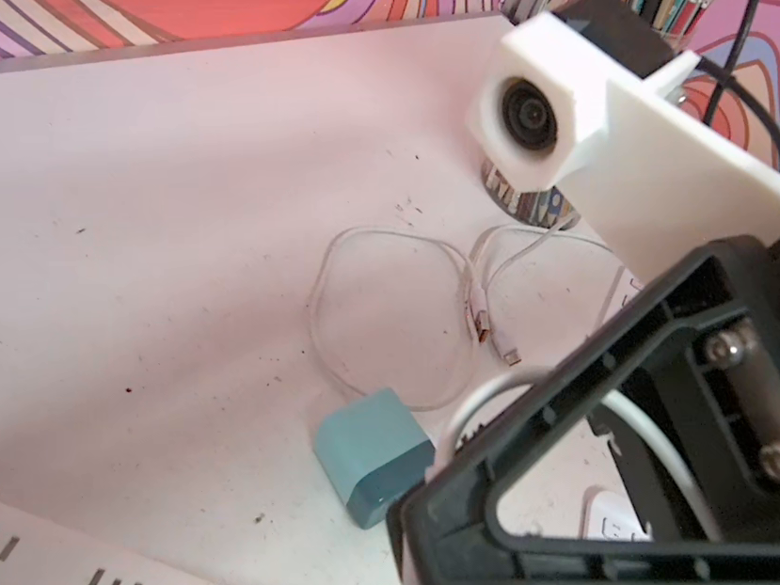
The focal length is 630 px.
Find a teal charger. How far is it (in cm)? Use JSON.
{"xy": [374, 448], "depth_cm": 27.0}
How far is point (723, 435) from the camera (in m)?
0.122
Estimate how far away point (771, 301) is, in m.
0.124
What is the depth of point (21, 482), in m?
0.237
